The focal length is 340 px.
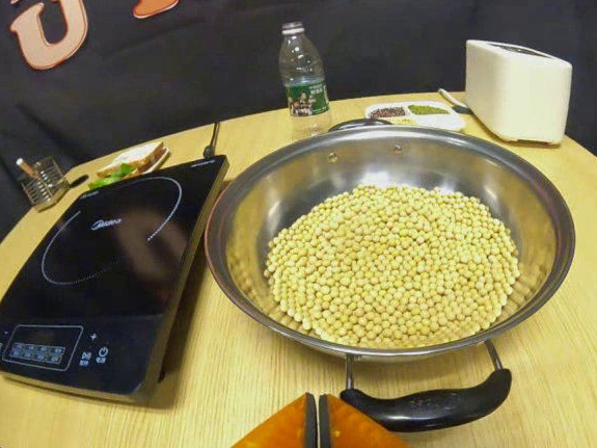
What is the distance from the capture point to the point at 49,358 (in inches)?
7.20

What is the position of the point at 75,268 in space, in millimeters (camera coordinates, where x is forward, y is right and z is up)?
(273, -222, -44)

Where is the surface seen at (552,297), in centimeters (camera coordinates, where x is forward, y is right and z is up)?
(19.1, 19.2, -5.8)

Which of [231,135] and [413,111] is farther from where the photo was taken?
[231,135]

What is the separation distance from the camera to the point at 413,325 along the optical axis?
0.194 meters

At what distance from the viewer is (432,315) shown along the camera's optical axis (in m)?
0.197

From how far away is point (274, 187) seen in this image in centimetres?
29.5

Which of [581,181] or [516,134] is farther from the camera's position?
[516,134]

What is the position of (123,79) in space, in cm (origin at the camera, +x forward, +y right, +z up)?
(68.7, -44.5, 42.7)

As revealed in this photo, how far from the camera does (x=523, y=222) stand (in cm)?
21.7

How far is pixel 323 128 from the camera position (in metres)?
0.474

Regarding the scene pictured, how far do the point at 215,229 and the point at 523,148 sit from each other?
1.435 ft

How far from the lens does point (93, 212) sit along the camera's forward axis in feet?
1.208

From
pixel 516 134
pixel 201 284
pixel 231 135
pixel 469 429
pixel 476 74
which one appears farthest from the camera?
pixel 231 135

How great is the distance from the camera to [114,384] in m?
0.160

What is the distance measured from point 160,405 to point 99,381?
4.9 cm

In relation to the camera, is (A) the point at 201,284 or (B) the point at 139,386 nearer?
(B) the point at 139,386

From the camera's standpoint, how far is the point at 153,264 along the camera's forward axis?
0.824 feet

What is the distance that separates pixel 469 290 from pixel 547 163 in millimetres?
298

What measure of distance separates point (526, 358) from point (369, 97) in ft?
2.225

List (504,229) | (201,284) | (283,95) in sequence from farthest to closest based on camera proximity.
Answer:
(283,95) → (201,284) → (504,229)

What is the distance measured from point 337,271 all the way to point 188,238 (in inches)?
5.07

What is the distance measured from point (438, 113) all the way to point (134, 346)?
569 millimetres
